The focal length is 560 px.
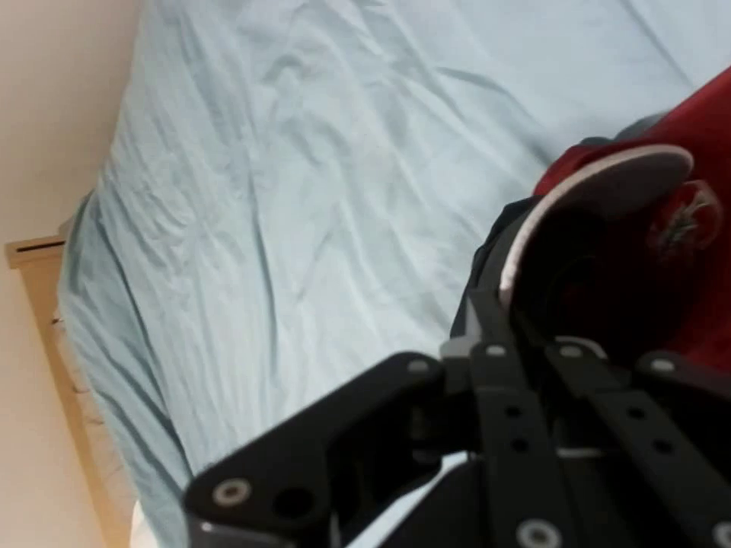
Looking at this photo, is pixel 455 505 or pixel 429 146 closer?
pixel 455 505

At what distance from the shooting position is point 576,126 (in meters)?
0.384

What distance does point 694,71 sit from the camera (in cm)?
31.3

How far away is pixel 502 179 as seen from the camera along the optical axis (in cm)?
45.1

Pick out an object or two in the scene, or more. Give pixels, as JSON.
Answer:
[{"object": "held cap", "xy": [629, 182]}]

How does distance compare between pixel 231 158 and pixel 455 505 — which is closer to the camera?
pixel 455 505

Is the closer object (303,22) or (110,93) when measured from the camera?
(303,22)

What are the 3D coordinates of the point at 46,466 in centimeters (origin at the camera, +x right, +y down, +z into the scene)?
(-86.3, 52.3, 158.2)

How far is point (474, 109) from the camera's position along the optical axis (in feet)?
1.506

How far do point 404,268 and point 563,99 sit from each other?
9.64 inches

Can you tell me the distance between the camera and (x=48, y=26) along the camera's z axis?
1.398m

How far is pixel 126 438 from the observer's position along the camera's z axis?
1.361 m

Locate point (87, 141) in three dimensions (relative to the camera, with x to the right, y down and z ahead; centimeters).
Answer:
(-87.1, -41.8, 182.6)

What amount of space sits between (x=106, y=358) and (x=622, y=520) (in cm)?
149.7

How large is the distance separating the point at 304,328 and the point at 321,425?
0.687 metres

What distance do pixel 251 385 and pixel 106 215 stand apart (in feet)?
2.478

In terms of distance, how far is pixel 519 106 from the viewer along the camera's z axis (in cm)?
42.1

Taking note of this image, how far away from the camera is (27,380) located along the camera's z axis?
65.42 inches
